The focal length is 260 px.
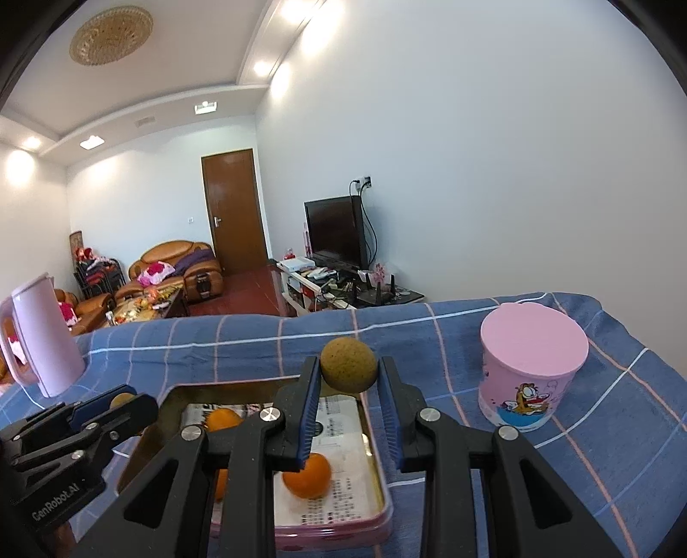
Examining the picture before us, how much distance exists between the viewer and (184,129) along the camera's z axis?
3086 mm

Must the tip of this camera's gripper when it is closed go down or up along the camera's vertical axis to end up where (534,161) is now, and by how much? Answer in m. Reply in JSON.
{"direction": "up", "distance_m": 0.490}

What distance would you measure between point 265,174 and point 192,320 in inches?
154.15

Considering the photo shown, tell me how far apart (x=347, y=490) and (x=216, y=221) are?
4.410 m

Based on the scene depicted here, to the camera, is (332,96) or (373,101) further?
(332,96)

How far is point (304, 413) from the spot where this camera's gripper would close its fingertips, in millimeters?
50

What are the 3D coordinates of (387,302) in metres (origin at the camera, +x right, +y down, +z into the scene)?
(0.199, 0.035, 1.284)

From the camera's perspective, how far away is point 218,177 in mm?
3625

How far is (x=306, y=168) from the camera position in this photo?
2254 mm

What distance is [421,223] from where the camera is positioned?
4.060 feet

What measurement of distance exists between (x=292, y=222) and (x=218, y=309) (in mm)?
1311

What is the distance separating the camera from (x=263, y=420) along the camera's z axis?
0.246ft

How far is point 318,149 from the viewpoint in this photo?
196.9 centimetres

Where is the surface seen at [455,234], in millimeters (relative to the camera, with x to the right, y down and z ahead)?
(479, -270, 1067)

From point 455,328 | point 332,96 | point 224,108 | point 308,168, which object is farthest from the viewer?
point 224,108

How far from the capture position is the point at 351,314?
313mm

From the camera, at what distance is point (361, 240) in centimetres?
151.7

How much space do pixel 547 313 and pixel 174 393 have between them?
382mm

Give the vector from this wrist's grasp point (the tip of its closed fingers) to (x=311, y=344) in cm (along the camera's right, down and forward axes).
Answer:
(-3.9, 1.8, 15.9)

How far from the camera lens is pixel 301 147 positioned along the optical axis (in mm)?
2251

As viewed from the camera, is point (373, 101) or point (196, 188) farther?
point (196, 188)

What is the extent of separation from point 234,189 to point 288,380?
4.386 m

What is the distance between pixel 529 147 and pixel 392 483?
993 mm

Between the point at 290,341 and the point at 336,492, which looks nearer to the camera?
the point at 336,492

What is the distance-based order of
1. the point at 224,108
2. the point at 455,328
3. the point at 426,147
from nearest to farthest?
1. the point at 455,328
2. the point at 426,147
3. the point at 224,108

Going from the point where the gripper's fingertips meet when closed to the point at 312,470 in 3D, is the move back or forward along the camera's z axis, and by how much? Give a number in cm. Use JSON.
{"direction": "forward", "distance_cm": 2.2}

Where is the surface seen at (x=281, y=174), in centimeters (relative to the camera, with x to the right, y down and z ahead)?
(-79.8, -149.5, 293.3)
